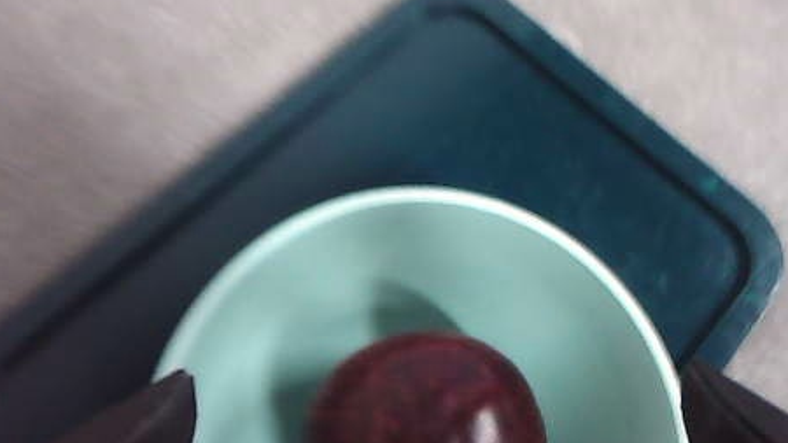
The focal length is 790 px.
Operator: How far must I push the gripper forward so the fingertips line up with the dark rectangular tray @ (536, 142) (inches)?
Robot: approx. 6.3 in
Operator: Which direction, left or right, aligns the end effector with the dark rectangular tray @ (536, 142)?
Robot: right
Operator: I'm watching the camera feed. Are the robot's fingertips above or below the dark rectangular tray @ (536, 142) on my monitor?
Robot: below
